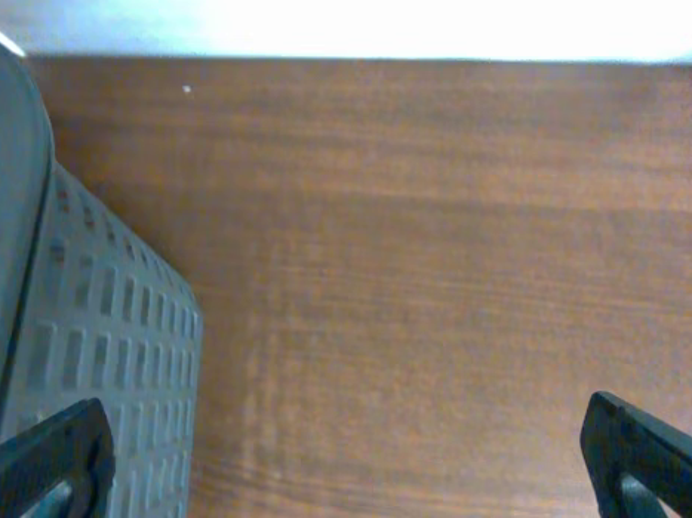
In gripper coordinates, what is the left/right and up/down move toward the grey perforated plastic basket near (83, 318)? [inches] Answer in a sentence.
To line the gripper up with the grey perforated plastic basket near (83, 318) in its own frame, it should move 5 inches to the left and 2 inches down.
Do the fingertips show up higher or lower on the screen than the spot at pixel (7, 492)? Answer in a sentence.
In the image, the fingertips appear higher than the spot at pixel (7, 492).
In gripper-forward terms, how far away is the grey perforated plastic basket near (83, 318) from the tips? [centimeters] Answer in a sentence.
Along the tool axis, the grey perforated plastic basket near (83, 318) sits beyond the tool tip by 12 centimeters.
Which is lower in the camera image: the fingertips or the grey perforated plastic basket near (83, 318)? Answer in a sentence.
In the camera image, the fingertips appear lower than the grey perforated plastic basket near (83, 318).
